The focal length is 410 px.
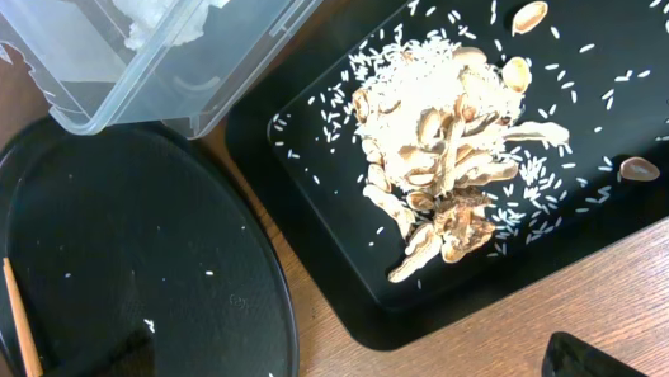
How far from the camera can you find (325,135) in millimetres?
288

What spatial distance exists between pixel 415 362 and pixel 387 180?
0.450 feet

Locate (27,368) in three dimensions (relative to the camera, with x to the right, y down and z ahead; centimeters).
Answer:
(-32.1, 18.9, 43.1)

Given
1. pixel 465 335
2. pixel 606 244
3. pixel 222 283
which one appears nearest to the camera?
pixel 606 244

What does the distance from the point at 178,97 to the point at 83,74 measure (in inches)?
2.40

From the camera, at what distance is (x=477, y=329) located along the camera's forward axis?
0.28m

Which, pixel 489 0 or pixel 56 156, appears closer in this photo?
pixel 489 0

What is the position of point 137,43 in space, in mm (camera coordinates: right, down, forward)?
(-146, -108, 314)

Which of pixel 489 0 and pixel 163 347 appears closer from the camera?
pixel 489 0

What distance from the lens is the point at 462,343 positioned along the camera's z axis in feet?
0.93

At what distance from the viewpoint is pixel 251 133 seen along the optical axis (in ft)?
0.97

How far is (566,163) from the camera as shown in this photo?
0.780 feet

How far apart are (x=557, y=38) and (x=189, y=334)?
0.36 m

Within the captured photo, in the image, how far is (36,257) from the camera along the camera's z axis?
1.377 feet

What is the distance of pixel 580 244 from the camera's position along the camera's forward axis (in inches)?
8.87

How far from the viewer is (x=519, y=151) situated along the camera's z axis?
0.804ft

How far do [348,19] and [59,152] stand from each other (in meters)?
0.30

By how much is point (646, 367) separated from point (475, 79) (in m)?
0.21

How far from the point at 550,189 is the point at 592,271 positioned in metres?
0.06

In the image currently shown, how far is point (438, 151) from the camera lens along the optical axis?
0.25 m

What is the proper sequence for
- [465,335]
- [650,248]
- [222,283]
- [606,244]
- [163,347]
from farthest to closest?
[163,347] → [222,283] → [465,335] → [650,248] → [606,244]

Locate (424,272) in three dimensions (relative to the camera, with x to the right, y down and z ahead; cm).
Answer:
(6.2, 5.8, 27.9)

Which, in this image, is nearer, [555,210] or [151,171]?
[555,210]
